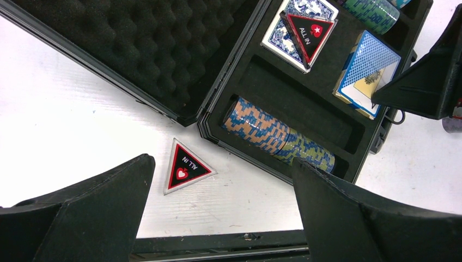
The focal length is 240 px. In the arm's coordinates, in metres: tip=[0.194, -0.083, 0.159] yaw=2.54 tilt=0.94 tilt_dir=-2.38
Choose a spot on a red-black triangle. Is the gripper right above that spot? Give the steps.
Red-black triangle: at (189, 169)
Spot straight below the gripper: (193, 150)
Error right in the image ≈ -0.005 m
Error up in the image ≈ -0.024 m
Image right, in the arm's axes = (cos(yaw), sin(yaw)) = (cos(2.54), sin(2.54)) = (-0.824, 0.566)
Image up, in the arm's axes = (-sin(yaw), cos(yaw)) = (-0.566, -0.824)
Move = error right · image right + error up · image up = -0.005 · (-0.824, 0.566) + (-0.024) · (-0.566, -0.824) = (0.018, 0.017) m
New position = tip + move = (0.194, -0.083) + (0.018, 0.017) = (0.212, -0.066) m
Length of the move = √(0.018² + 0.017²) = 0.025 m
Lined up (within 0.02 m)? 0.025 ≥ 0.02, so no
